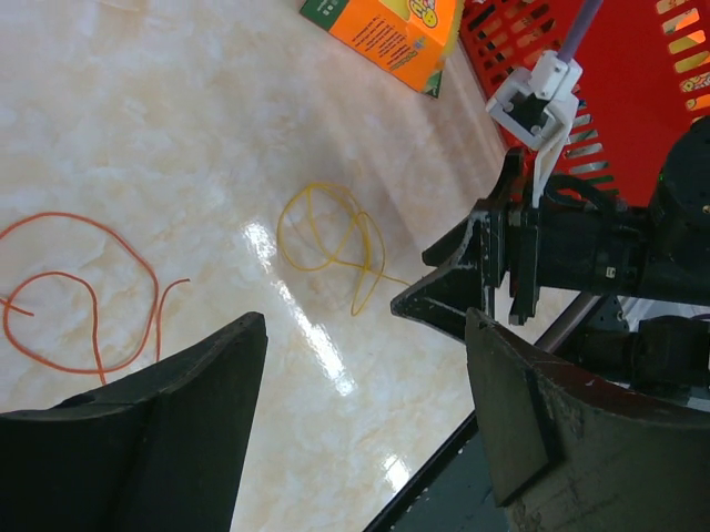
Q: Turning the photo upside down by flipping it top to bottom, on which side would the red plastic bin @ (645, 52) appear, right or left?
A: right
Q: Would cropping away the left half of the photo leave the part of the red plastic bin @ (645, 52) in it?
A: yes
